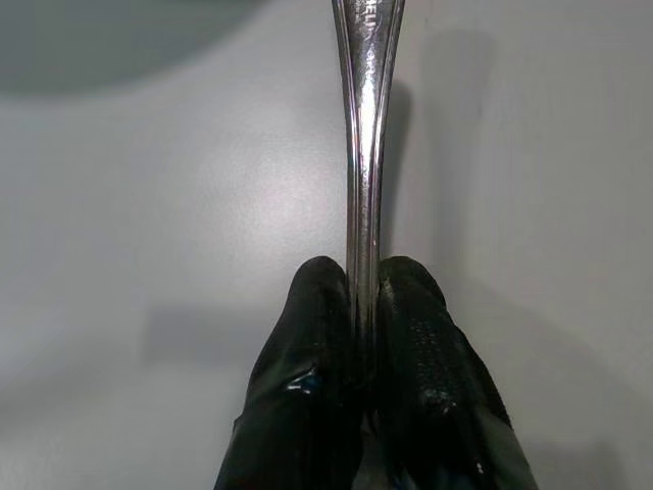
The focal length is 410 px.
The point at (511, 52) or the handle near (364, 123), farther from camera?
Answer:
the point at (511, 52)
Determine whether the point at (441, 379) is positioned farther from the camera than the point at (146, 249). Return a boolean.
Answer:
false
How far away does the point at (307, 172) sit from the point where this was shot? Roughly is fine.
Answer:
~5 inches
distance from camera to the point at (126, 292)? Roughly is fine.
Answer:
~4 inches
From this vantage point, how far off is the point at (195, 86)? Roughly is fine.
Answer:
~5 inches
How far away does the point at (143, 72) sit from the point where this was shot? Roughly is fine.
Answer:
~5 inches
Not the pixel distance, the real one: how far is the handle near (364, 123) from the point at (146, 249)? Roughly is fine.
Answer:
~3 inches
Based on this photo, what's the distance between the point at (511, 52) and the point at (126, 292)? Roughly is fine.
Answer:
~5 inches
